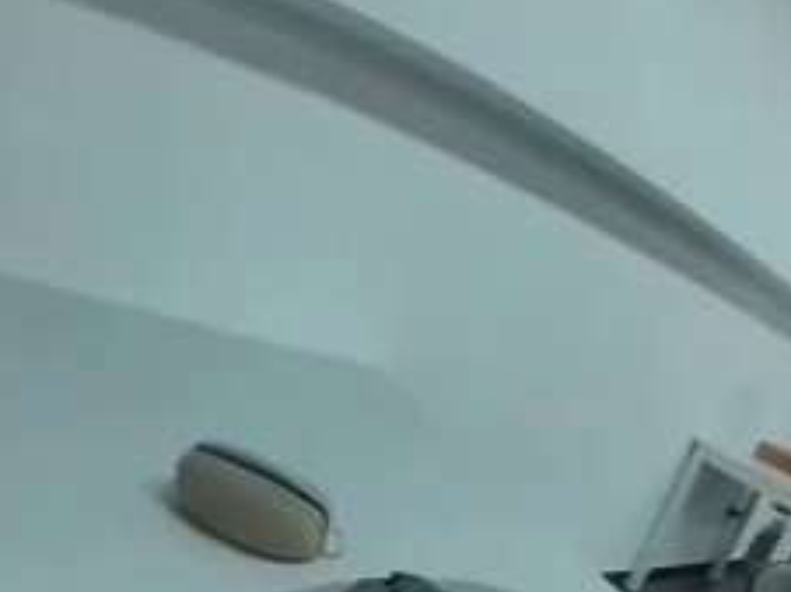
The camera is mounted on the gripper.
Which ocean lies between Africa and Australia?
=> The Indian Ocean lies between Africa and Australia.
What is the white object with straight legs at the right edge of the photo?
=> A table or desk
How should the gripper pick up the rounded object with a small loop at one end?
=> Grip it gently across its narrower sides near the middle, and avoid squeezing it hard.
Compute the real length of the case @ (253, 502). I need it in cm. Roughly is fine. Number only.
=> 18
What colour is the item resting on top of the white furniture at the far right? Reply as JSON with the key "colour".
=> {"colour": "orange"}
